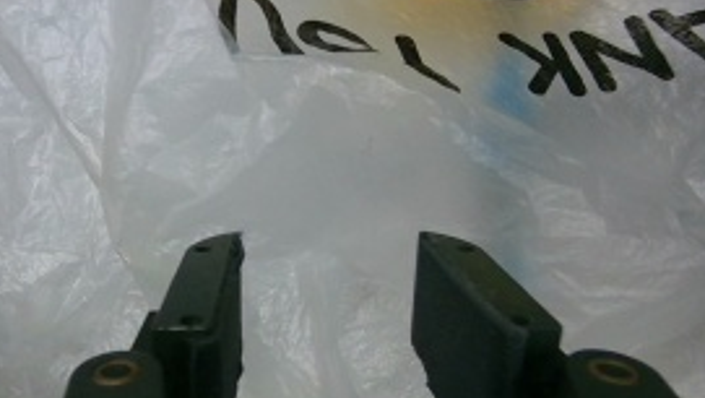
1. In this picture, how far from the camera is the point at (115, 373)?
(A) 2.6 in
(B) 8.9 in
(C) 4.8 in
A
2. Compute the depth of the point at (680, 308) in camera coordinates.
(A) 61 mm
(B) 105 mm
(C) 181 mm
C
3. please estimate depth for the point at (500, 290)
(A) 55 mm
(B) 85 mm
B
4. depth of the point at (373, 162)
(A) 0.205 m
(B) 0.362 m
A
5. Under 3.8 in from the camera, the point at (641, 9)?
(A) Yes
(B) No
B
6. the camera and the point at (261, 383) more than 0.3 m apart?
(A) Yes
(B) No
B
